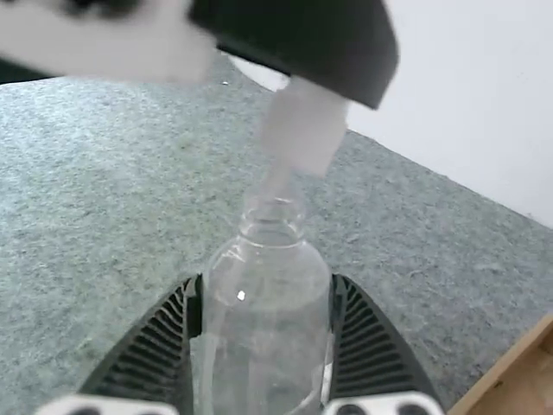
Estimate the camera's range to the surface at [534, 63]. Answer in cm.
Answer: 37 centimetres
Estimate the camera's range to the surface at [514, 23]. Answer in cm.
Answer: 37 centimetres
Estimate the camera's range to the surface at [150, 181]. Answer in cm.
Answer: 35 centimetres
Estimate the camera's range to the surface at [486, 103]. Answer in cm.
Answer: 42 centimetres
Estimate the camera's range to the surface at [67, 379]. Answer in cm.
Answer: 22 centimetres
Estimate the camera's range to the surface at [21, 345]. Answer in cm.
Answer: 23 centimetres
